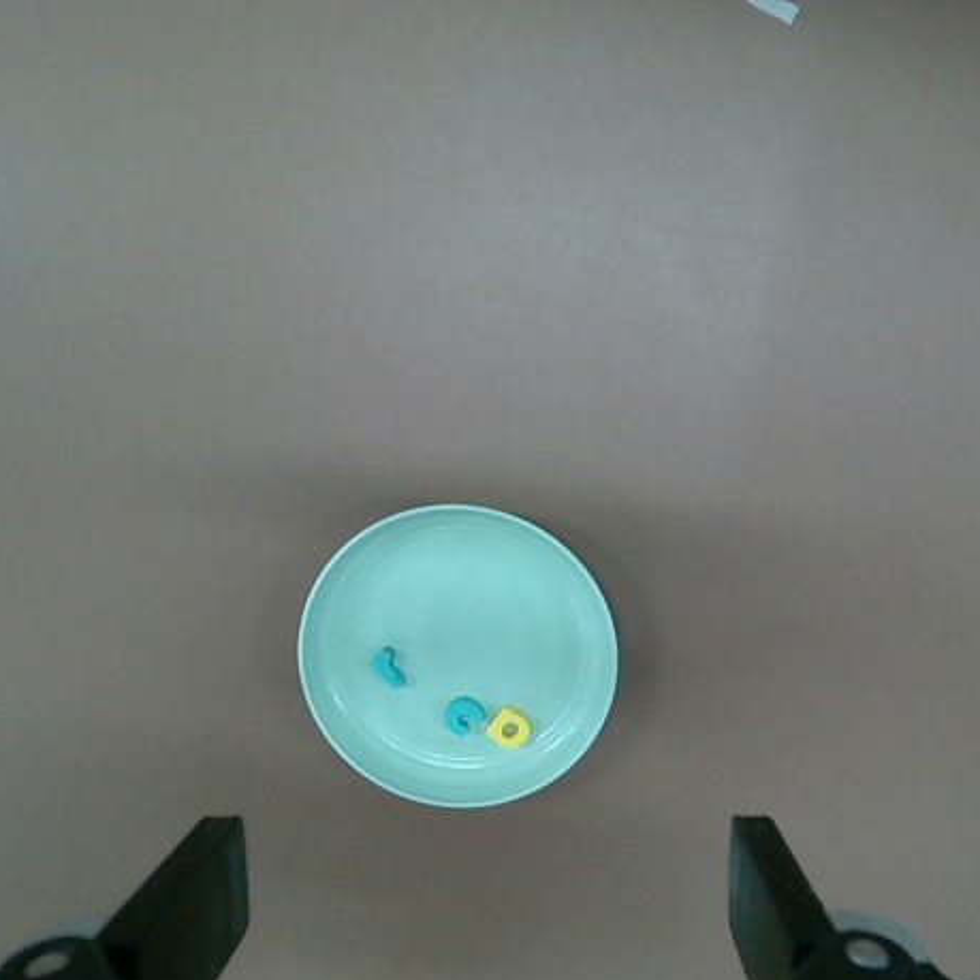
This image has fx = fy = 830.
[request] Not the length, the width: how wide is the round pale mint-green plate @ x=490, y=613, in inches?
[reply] Probably around 7.7 in.
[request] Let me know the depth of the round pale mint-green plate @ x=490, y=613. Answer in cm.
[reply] About 52.8 cm from the camera.
